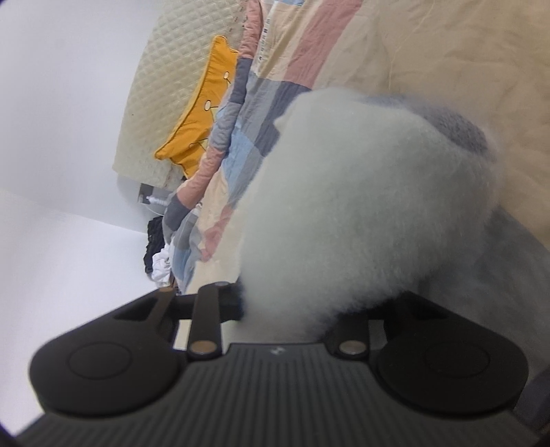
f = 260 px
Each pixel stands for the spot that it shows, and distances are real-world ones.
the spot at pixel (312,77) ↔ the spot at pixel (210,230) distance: 19 inches
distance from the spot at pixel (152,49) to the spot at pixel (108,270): 51 inches
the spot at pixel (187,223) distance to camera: 36 inches
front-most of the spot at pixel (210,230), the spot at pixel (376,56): the spot at pixel (376,56)
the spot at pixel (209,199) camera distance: 33 inches
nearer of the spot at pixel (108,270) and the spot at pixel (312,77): the spot at pixel (312,77)
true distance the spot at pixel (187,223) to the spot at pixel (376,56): 33 inches
